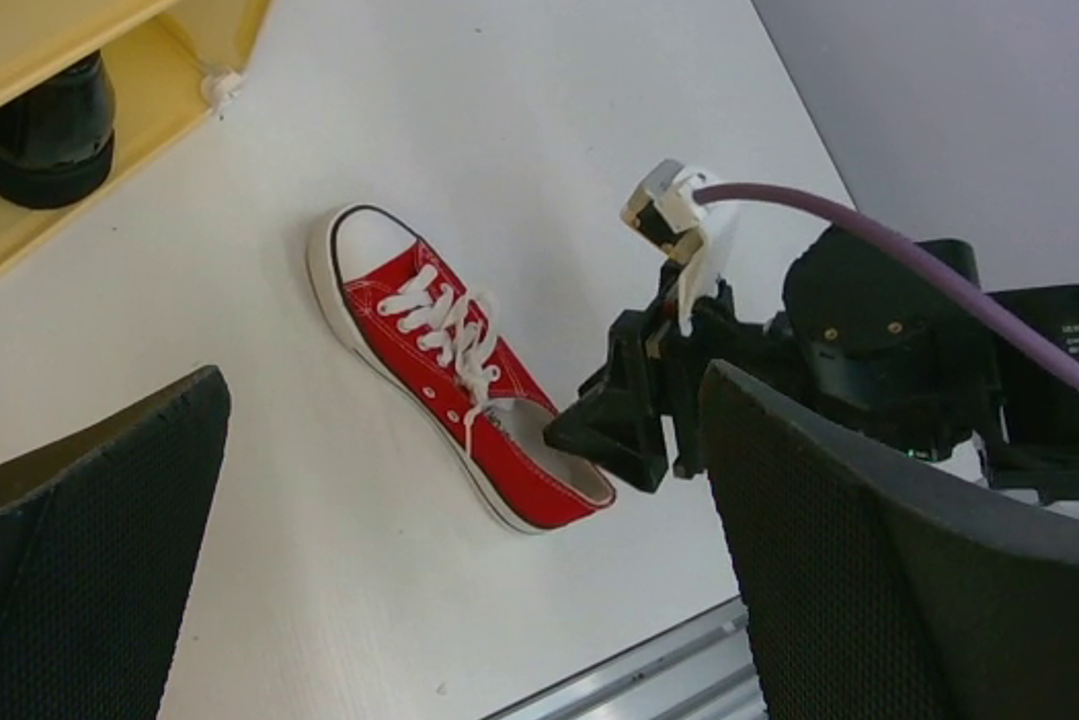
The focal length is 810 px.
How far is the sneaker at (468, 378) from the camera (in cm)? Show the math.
Actual span ~ 25.1 cm
Edges: (326, 220), (589, 513)
Span in pixels = sqrt((589 - 326)**2 + (513 - 220)**2) = 394 px
Depth = focal length * actual span / span in pixels = 810 * 25.1 / 394 = 51.6 cm
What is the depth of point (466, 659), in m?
0.473
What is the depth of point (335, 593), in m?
0.455
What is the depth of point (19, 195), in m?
0.451
